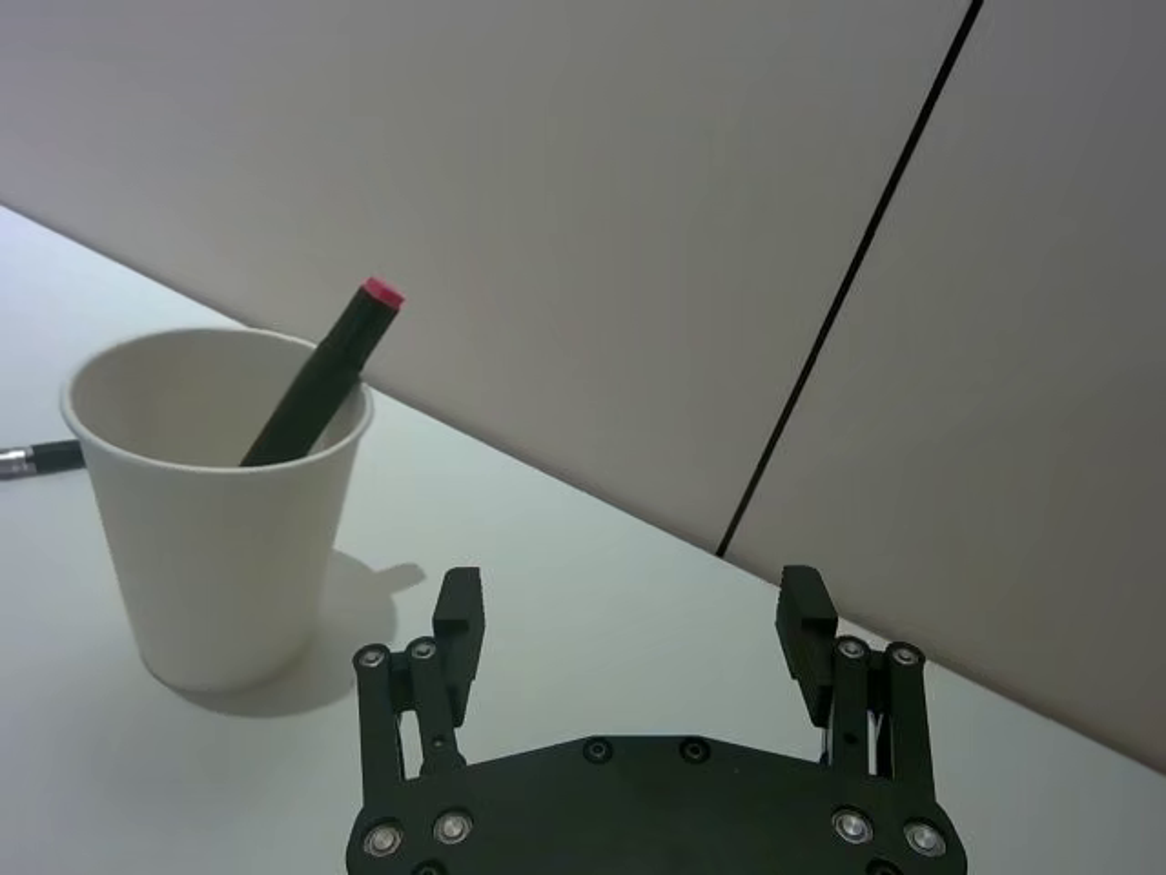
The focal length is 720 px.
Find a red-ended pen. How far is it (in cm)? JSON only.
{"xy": [330, 372], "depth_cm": 23.7}
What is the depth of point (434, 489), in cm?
39.1
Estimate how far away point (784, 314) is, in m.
0.349
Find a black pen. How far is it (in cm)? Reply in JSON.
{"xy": [55, 456], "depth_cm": 32.6}
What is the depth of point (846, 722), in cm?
13.5
